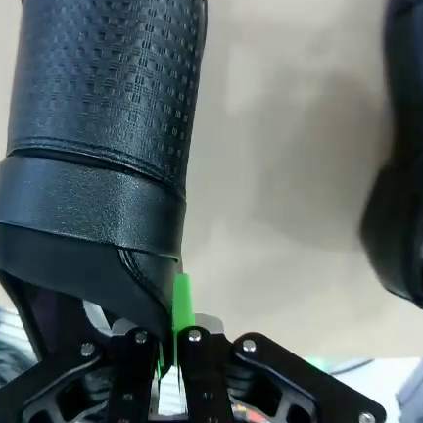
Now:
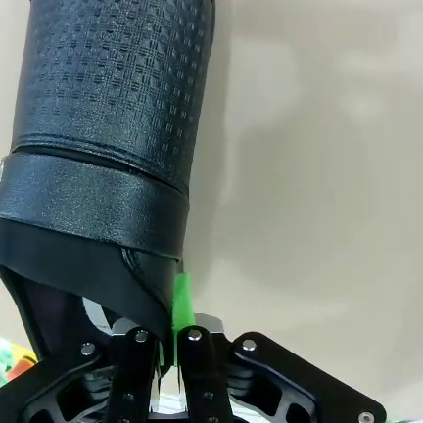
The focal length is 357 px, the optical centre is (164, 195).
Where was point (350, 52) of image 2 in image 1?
hidden
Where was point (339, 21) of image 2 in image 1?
hidden
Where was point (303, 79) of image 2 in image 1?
hidden
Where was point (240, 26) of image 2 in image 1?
hidden
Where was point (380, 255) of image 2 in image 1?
[197, 185]
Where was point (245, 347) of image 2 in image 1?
on the gripper
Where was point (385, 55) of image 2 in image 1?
hidden
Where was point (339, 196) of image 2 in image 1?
hidden
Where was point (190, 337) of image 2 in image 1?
on the gripper
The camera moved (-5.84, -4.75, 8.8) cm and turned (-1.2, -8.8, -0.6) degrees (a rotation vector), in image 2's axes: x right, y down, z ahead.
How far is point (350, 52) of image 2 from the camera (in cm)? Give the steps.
In image 1: hidden, so can't triangulate
Depth by eye ≈ 14.5 cm
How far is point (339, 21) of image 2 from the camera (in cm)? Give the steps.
In image 1: hidden, so can't triangulate
Depth by eye ≈ 14.1 cm
